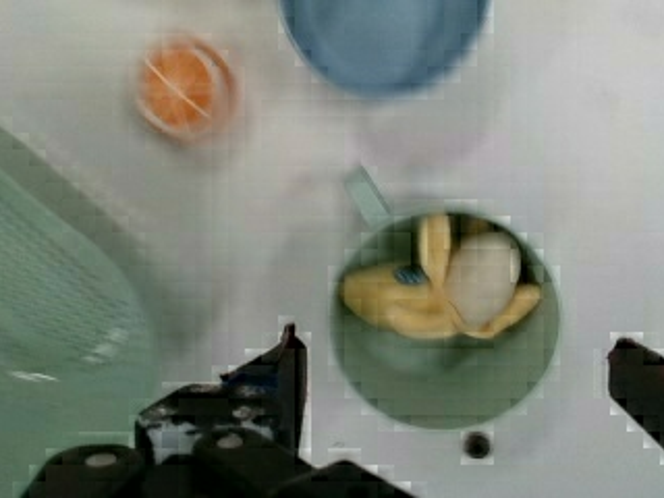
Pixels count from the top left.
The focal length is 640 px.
Measured from the camera, the pale yellow banana at pixel (409, 306) is 37 cm away.
The z-distance from the camera to point (623, 86) is 41 cm.
Along the camera's viewing axis, point (86, 281) is 40 cm out.
The depth of point (40, 59) is 41 cm.
The depth of point (654, 274) is 41 cm.
The real-world distance between the pale yellow banana at pixel (409, 306) and point (40, 59) is approximately 28 cm.
